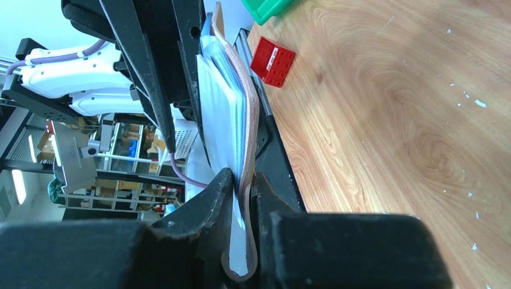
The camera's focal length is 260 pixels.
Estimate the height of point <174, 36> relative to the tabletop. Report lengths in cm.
It's 20.4 cm up.
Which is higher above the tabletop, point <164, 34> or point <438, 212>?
It's point <164, 34>.
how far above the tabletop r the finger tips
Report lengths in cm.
I'd estimate 15.8 cm.
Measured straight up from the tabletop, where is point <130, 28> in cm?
Its height is 23.3 cm.
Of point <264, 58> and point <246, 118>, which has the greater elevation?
It's point <246, 118>.
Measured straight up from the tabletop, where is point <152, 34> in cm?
Its height is 21.9 cm.
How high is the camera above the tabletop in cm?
The camera is at 21.9 cm.
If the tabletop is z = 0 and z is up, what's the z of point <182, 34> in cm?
It's 20.0 cm up.
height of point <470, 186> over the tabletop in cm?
It's 0.0 cm up.
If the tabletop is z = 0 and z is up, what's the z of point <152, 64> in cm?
It's 21.5 cm up.
